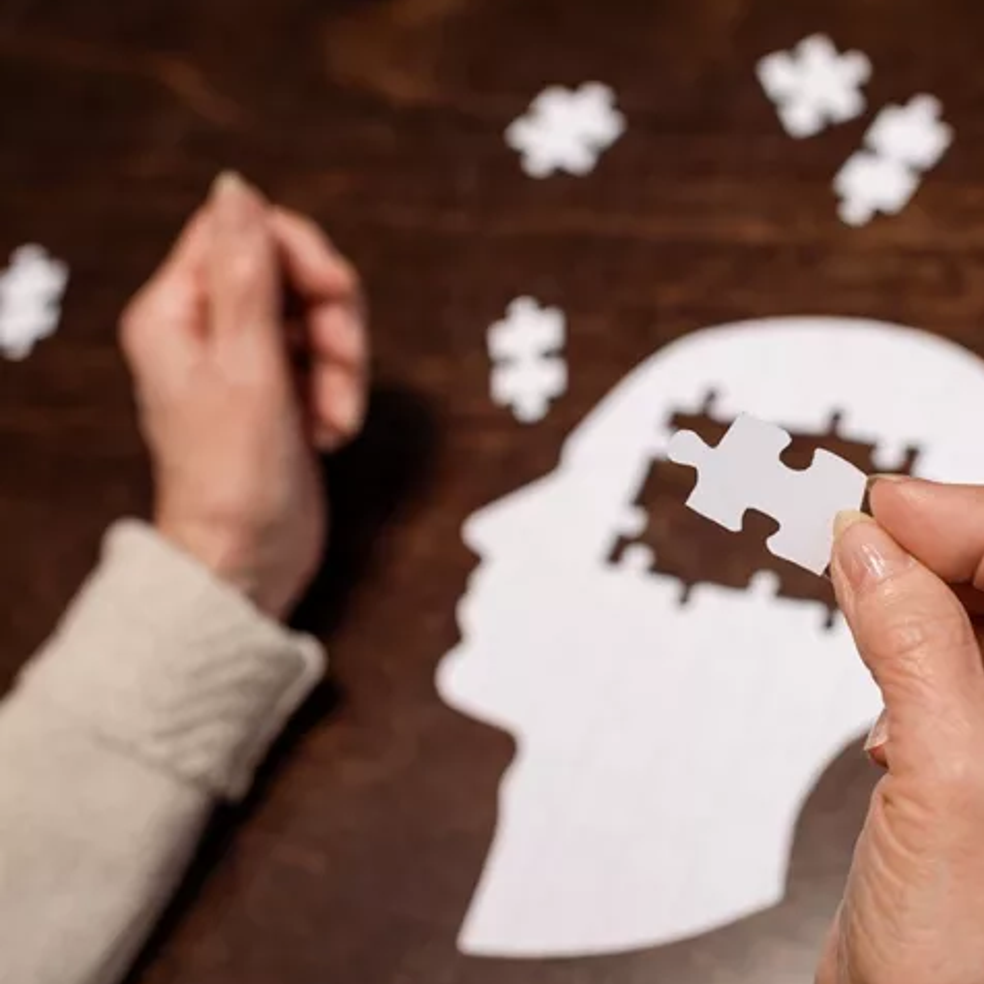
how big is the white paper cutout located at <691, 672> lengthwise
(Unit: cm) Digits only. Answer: 22.0
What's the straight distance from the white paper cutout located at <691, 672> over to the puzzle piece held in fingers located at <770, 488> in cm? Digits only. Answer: 14.4
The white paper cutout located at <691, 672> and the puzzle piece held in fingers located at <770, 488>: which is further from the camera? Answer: white paper cutout
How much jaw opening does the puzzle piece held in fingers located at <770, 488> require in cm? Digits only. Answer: 2.7
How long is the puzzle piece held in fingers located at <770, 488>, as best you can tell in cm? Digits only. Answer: 4.8
